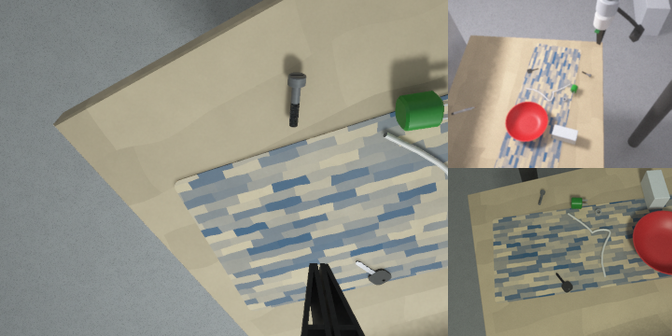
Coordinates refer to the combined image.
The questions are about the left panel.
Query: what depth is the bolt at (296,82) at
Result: The scene depth at the bolt at (296,82) is 30.2 cm.
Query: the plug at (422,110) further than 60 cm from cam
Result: No
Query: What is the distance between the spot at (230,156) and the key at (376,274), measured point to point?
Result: From the spot at (230,156) to the key at (376,274) it is 24.4 cm.
